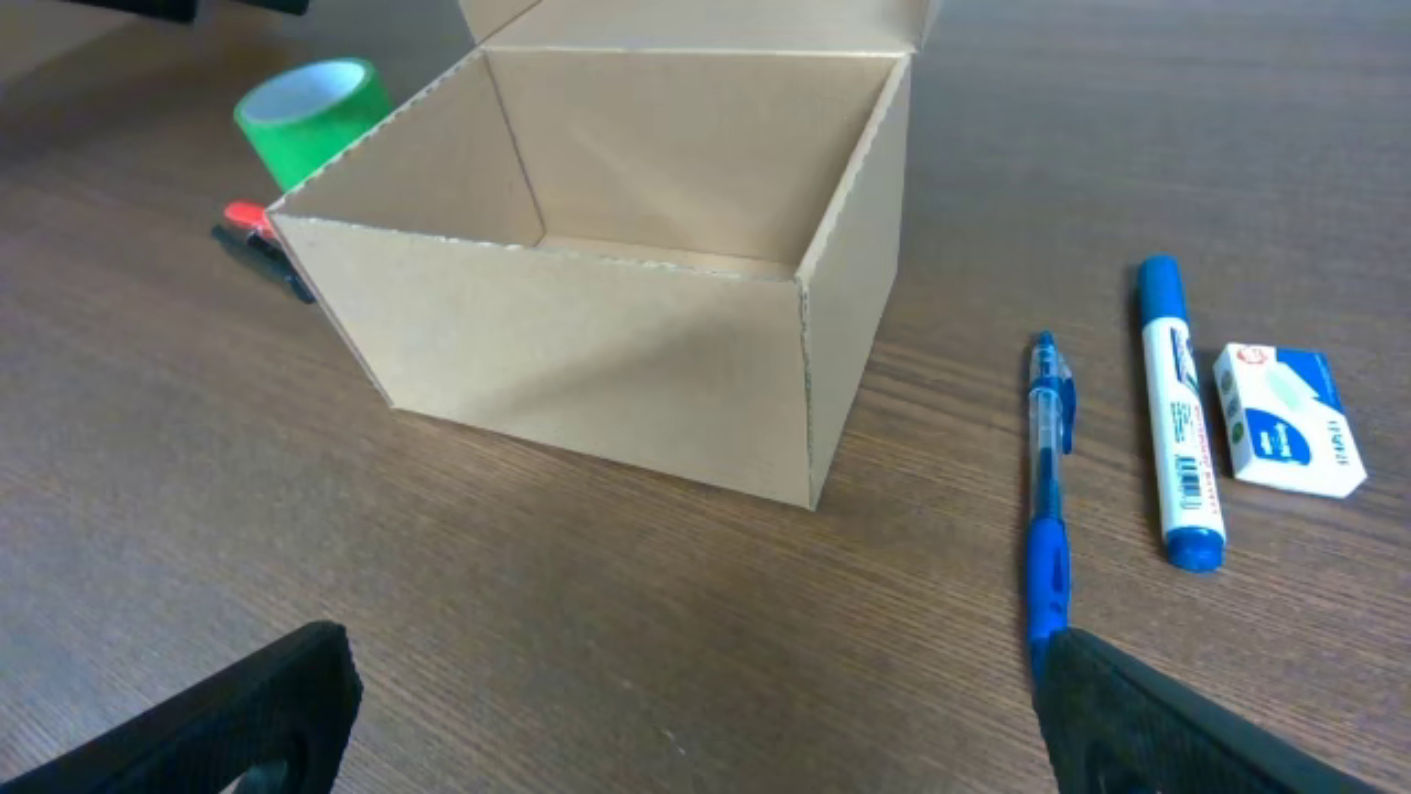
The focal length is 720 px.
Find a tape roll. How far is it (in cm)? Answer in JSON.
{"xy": [316, 106], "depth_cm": 44.1}
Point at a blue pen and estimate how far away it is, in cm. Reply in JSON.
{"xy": [1050, 376], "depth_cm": 26.4}
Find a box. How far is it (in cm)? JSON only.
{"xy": [629, 212], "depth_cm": 35.6}
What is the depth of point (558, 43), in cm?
31.5
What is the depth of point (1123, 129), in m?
0.377
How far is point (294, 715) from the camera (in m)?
0.081
